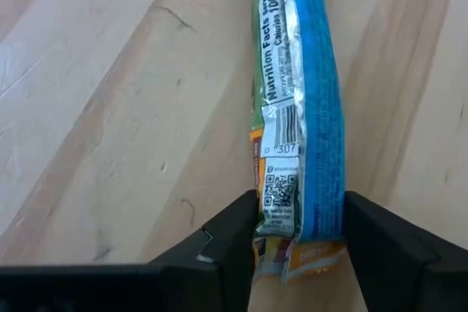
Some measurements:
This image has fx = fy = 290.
Query: How should the TCP move, along its own three axes, to reach the bright blue bar at (299,122) in cm? Roughly is fine. Tell me briefly.
Result: Move the gripper 0 centimetres to the left, 3 centimetres up and 1 centimetre back.
